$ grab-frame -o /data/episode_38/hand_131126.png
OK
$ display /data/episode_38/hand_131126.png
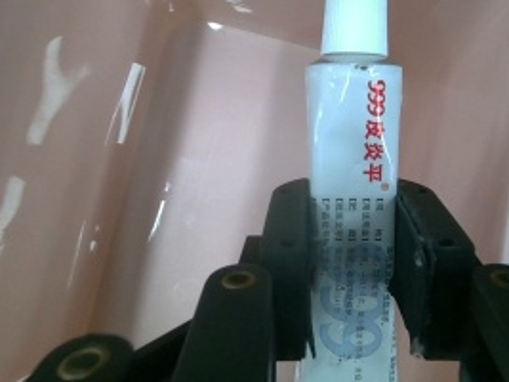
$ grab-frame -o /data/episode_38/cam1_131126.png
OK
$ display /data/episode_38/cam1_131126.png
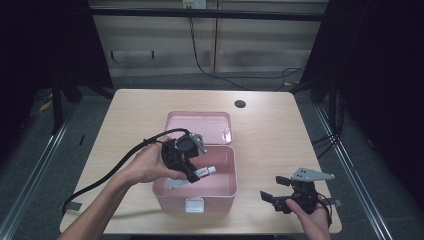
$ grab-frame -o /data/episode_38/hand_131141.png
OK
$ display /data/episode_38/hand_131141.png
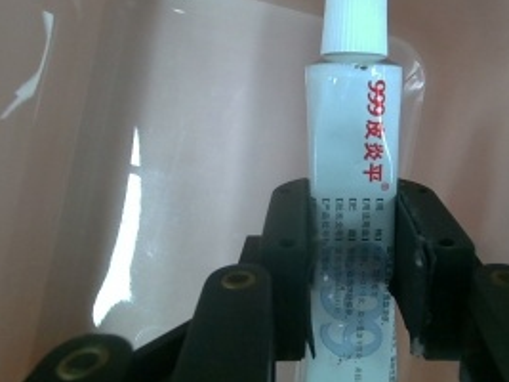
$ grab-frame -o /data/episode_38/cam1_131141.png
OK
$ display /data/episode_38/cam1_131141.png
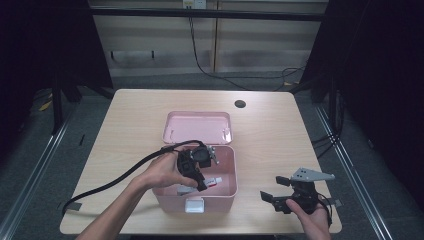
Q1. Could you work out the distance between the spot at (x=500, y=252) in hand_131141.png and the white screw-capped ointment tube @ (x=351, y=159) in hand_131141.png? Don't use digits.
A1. six centimetres

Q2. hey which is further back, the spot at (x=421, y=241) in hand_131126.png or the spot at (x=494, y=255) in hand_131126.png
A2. the spot at (x=494, y=255) in hand_131126.png

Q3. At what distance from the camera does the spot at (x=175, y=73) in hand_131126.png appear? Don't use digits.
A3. twenty-four centimetres

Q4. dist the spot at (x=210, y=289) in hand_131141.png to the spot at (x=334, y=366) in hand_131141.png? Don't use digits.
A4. four centimetres

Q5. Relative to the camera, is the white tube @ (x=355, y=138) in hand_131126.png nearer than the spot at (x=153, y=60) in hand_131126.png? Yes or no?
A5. yes

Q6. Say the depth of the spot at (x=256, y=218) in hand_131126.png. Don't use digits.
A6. twenty-four centimetres

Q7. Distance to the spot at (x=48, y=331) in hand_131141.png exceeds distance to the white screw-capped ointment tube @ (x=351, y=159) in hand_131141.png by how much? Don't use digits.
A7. nine centimetres

